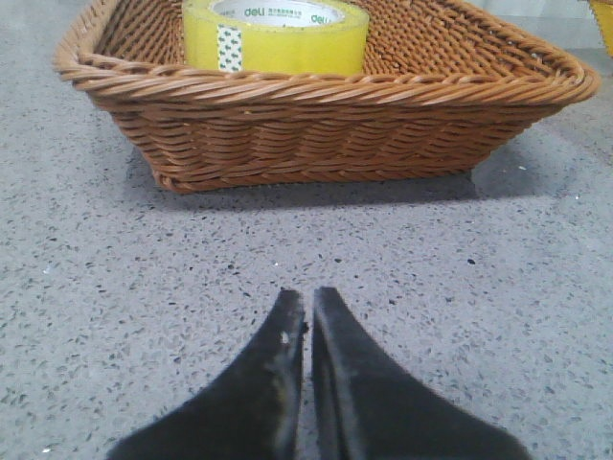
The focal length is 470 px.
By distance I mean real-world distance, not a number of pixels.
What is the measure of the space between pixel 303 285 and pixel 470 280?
0.234ft

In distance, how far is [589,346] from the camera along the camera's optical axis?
6.95 inches

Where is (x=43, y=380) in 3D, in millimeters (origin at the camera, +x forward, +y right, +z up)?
(145, -80, -52)

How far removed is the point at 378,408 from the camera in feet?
0.206

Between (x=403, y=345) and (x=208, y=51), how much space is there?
7.14 inches

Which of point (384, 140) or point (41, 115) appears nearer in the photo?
point (384, 140)

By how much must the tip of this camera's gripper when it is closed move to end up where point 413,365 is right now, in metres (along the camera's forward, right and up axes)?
(0.046, 0.037, -0.020)

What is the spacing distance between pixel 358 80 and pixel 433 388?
0.386 ft

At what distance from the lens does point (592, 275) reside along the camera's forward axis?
0.210 meters

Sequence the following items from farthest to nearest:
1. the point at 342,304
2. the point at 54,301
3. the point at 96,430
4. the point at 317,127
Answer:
the point at 317,127 → the point at 54,301 → the point at 96,430 → the point at 342,304

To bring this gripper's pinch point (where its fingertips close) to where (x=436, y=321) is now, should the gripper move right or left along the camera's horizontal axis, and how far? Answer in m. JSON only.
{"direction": "right", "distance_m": 0.049}

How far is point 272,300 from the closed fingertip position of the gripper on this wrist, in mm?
65

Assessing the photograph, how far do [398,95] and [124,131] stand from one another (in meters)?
0.112

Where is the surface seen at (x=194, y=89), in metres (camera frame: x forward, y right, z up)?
(0.174, -0.041, 0.044)

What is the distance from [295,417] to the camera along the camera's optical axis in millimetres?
63

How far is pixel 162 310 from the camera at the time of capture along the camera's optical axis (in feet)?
0.561

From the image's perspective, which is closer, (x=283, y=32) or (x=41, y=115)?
(x=283, y=32)

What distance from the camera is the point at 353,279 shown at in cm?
19.3

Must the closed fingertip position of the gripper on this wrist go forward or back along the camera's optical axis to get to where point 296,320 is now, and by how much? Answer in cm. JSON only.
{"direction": "back", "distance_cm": 2.2}

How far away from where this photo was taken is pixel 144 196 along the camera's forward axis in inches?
8.87

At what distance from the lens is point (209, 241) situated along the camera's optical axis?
0.668 feet

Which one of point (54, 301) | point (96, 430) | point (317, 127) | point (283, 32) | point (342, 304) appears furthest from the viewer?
point (283, 32)

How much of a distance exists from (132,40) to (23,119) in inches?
3.26

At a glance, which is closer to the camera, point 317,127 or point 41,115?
point 317,127

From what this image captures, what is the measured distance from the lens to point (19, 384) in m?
0.143

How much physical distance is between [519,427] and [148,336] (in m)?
0.123

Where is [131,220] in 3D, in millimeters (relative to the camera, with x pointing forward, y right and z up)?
(210, -78, -4)
